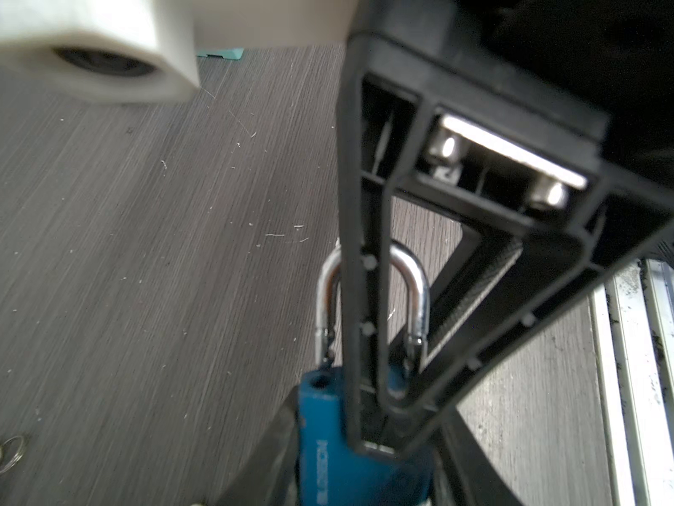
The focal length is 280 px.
What's the z-distance of the blue lock located at <326, 438> from the camera in centimeters? -> Seen from the camera, the blue lock located at <326, 438> lies at a depth of 7.7 centimeters.
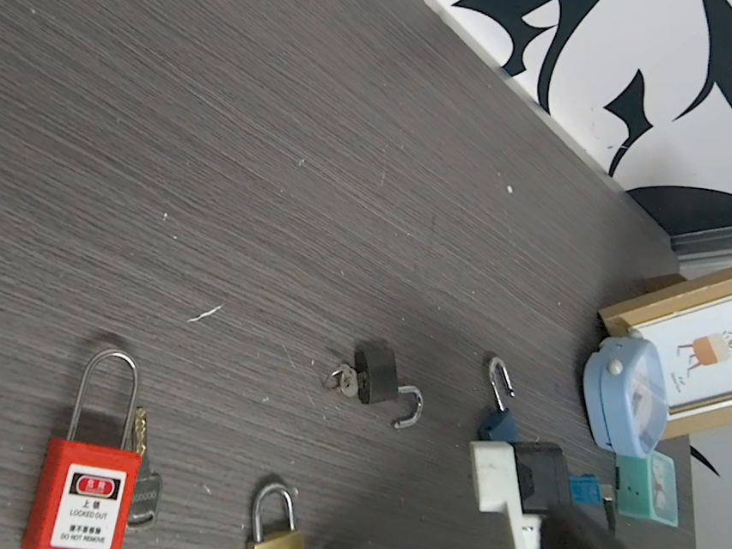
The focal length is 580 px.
What's the z-distance of the point at <540, 344> from the camera in centimeters? -> Seen from the camera, the point at <540, 344> lies at a depth of 58.5 centimeters.
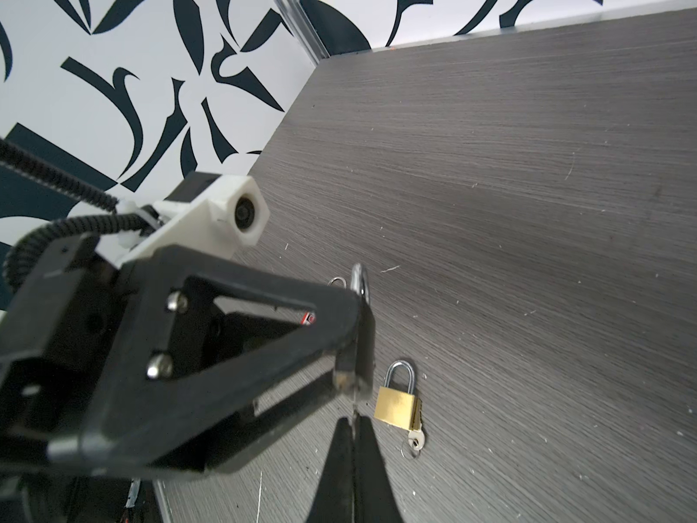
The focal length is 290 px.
What's the z-distance of the key located at <417, 439> from the camera in centimeters? -> Seen from the camera, the key located at <417, 439> lies at a depth of 24.3 centimeters.
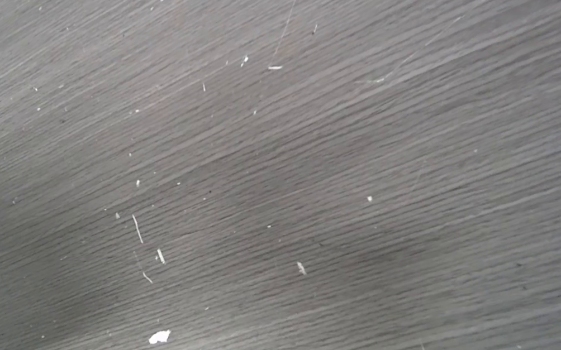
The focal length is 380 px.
What's the z-distance of the point at <443, 177> from the camera in centimeters? -> Seen from the camera, the point at <443, 177> lies at a depth of 17.6 centimeters.
